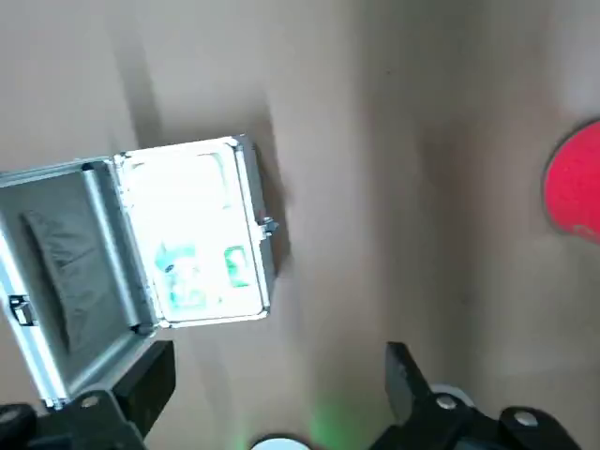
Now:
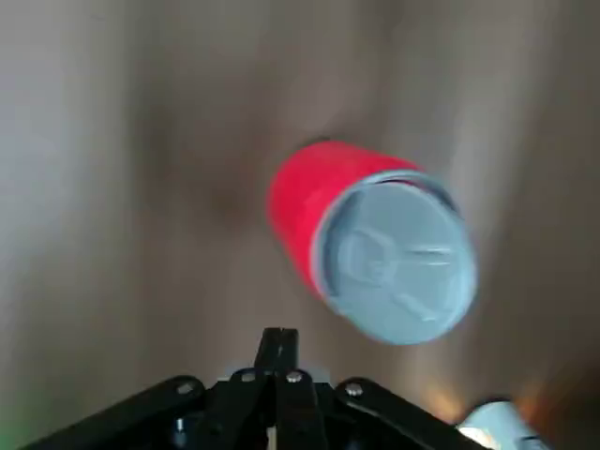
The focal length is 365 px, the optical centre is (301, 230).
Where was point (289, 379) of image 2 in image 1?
on the gripper
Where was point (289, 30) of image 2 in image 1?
[555, 26]
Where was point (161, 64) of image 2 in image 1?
[447, 92]
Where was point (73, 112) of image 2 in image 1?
[385, 148]
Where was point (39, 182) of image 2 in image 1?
[365, 207]
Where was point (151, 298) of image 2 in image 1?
[450, 286]
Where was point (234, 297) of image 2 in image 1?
[520, 277]
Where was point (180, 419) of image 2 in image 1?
on the gripper
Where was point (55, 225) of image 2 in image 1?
[377, 238]
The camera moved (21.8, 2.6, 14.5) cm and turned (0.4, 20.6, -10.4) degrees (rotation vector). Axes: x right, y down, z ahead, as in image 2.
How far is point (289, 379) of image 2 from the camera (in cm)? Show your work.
Same point in image 1: it moves with the camera, so can't triangulate
Depth by eye: about 10.9 cm
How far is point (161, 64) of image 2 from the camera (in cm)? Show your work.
Same point in image 1: (447, 92)
Lens distortion: small
Corrected for the turn = (447, 92) rotated by (-0.4, -20.6, 10.4) degrees = (329, 121)
Disparity in x = 329 - 161 = 168 px
Pixels from centre = 329 - 301 = 28 px
Depth = (focal length * move right - pixels from centre * move ahead) / disparity = (365 * 21.8 - 28 * 14.5) / 168 = (7957 - 406) / 168 = 7551 / 168 = 44.9 cm
